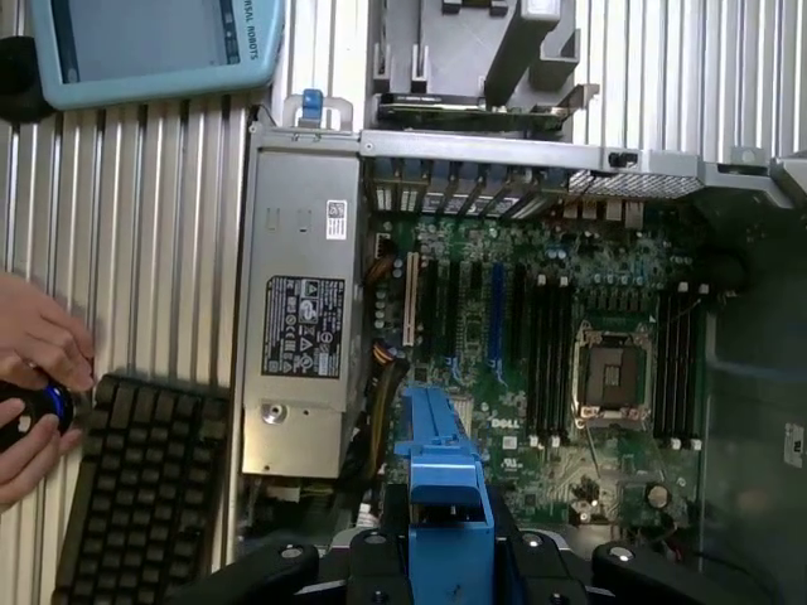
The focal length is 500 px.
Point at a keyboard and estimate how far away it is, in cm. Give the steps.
Position in the image: (138, 492)
Endpoints: (77, 487), (211, 509)
Apparent size = √((211 - 77)² + (509 - 487)²) = 136 px
Actual size ≈ 12.3 cm
Depth = focal length · actual size / apparent size = 500 · 12.3 / 136 = 45.2 cm
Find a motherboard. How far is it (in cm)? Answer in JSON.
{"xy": [555, 339], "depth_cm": 47.5}
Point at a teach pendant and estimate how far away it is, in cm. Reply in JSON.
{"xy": [151, 44], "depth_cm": 45.5}
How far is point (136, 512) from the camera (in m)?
0.448
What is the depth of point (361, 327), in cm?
37.5
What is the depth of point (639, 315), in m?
0.479
